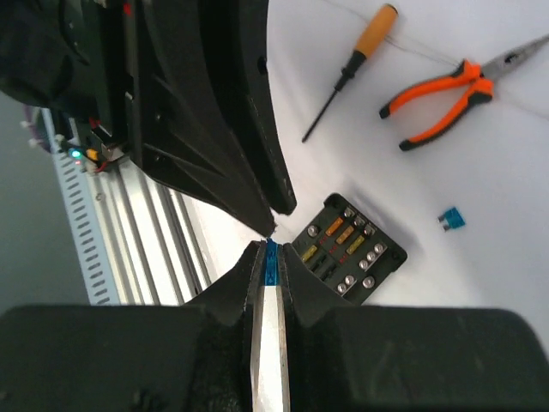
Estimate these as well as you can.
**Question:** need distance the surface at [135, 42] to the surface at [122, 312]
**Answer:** 119mm

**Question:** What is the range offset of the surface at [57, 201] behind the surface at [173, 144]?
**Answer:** 288mm

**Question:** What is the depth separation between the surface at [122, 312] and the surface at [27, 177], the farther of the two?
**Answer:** 443mm

